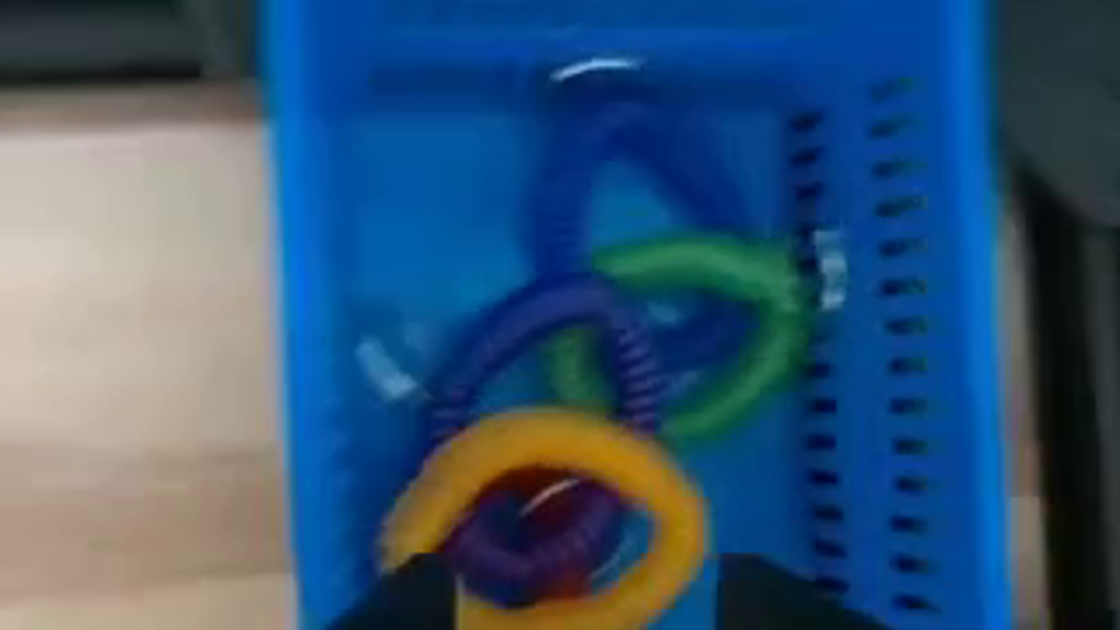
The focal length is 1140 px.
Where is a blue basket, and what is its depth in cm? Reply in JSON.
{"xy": [932, 295], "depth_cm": 19.3}
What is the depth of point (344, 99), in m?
0.209
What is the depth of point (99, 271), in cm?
21.7
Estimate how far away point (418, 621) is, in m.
0.088
